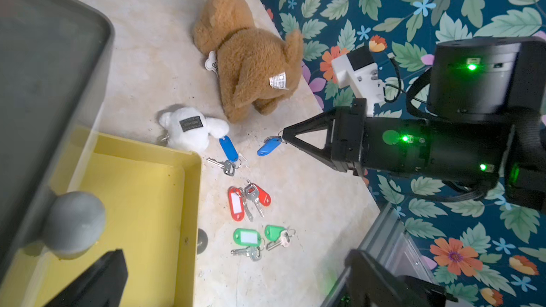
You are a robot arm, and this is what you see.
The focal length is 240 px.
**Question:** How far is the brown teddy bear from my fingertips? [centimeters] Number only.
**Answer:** 31.8

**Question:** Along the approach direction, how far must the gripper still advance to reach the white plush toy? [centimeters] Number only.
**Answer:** 24.6

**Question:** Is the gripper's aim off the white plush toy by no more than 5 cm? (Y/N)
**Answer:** N

